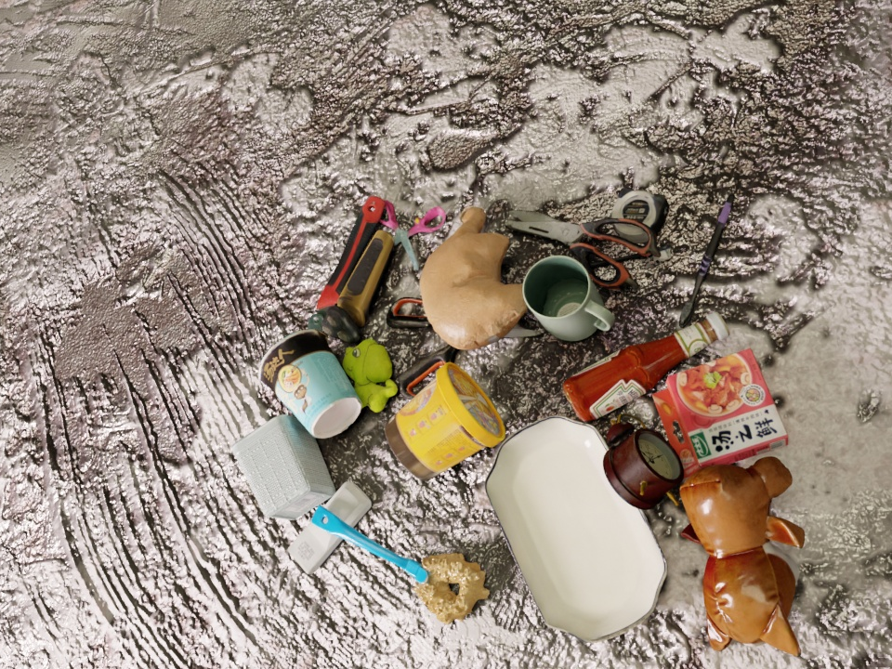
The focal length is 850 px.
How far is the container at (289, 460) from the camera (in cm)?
114.3
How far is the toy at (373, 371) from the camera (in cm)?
117.4
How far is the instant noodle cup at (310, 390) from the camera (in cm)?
114.8
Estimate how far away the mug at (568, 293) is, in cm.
105.9
